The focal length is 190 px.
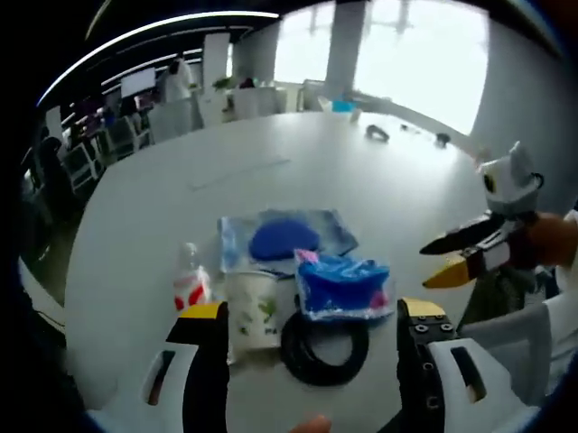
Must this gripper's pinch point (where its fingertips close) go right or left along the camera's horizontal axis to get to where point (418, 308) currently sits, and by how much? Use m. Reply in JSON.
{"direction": "right", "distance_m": 0.067}

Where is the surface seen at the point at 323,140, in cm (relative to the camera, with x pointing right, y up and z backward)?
(6.4, 32.2, -70.7)

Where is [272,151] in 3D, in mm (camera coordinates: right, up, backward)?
(-115, 230, -586)

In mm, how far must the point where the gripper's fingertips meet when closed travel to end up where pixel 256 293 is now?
80

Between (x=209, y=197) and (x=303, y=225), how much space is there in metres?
0.230

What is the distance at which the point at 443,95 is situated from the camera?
4.613ft

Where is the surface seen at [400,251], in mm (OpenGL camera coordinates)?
(172, -54, -323)

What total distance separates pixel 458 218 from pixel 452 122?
1961 millimetres

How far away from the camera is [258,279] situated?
0.635ft

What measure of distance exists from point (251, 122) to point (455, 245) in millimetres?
979

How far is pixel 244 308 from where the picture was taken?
0.556 feet

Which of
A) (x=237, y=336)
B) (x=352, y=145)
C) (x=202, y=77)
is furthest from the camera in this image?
(x=202, y=77)

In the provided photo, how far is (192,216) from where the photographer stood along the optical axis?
34.1cm

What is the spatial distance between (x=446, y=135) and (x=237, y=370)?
1783 mm

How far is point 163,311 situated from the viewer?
0.196 meters

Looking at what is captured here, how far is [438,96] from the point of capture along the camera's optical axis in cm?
146.4

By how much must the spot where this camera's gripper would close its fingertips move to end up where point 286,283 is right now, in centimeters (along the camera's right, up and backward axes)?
(-2.7, -3.7, -13.7)

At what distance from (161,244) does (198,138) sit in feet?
1.975

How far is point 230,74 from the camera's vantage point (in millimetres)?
3907

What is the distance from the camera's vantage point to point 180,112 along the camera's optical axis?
1042 mm

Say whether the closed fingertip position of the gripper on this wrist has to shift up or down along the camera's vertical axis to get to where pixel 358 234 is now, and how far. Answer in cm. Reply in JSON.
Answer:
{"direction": "up", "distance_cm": 2.6}

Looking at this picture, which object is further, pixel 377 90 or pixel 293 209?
pixel 377 90

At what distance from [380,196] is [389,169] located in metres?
0.193

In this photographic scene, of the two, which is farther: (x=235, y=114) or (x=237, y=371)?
(x=235, y=114)

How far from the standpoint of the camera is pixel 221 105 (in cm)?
246.6

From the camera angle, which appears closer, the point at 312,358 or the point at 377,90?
the point at 312,358

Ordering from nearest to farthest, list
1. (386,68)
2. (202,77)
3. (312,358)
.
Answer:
(312,358) < (386,68) < (202,77)
